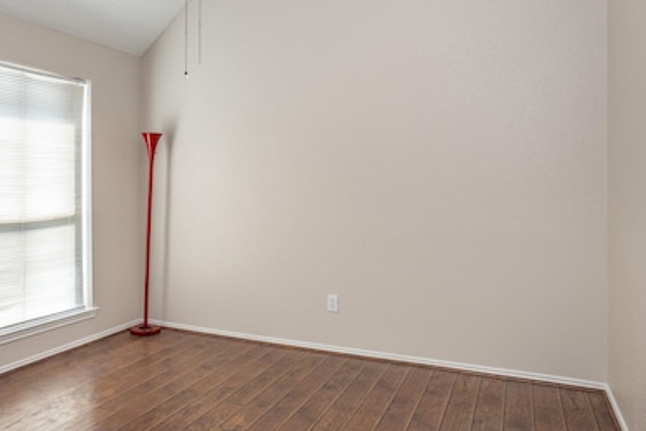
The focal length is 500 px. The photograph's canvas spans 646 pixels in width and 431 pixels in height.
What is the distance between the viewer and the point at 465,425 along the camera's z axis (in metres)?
2.75

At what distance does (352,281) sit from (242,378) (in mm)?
1055

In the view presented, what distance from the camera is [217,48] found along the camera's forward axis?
3.97 meters

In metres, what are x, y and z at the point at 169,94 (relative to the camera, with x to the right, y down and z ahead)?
(-1.34, -1.05, 4.15)

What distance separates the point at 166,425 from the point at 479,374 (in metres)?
2.03

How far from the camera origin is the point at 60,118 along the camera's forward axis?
349 cm

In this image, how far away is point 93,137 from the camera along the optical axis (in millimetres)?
3739

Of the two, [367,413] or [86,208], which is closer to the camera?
[367,413]

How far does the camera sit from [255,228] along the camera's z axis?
3944 mm

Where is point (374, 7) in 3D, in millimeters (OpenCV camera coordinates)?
(345, -1477, 3569)

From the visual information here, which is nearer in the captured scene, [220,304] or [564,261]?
[564,261]

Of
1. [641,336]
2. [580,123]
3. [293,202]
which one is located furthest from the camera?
[293,202]

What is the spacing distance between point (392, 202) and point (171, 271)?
1.99 meters

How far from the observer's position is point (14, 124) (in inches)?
123

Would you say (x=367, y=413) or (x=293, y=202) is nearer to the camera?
(x=367, y=413)

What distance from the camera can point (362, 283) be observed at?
369 centimetres

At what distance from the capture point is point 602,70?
10.4 feet

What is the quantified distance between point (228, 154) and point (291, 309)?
133 cm

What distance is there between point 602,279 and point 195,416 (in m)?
2.49

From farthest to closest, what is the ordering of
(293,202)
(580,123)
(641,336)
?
(293,202) → (580,123) → (641,336)

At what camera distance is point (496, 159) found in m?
3.37

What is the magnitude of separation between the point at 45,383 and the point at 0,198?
124cm

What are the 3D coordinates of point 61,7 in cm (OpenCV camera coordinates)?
(-184, -147, 323)
